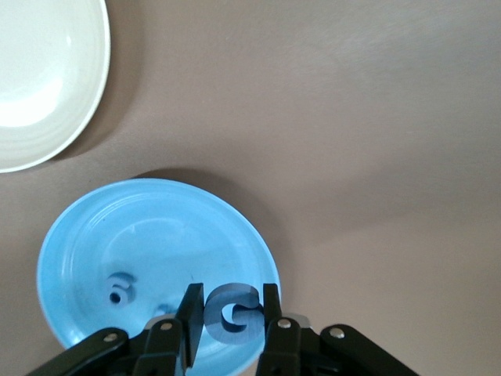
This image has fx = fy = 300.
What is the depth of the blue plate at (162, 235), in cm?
24.3
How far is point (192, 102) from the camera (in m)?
0.23
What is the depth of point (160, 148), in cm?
24.3
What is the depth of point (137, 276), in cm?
26.7
